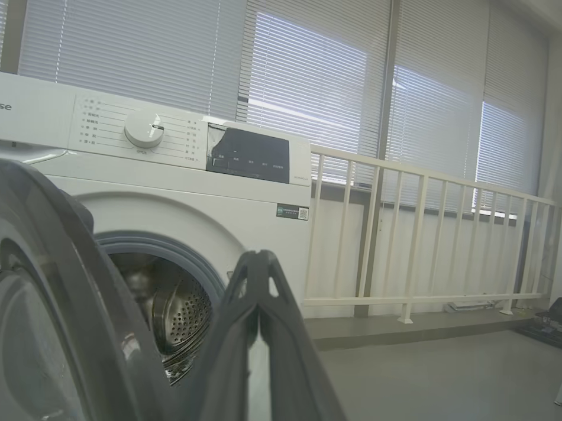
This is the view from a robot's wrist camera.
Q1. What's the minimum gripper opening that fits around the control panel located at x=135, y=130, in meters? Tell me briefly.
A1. Approximately 0.084 m.

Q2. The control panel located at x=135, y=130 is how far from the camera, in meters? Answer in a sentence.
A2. It's roughly 0.408 m from the lens.

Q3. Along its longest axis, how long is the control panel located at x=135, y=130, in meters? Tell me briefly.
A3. Around 0.367 m long.

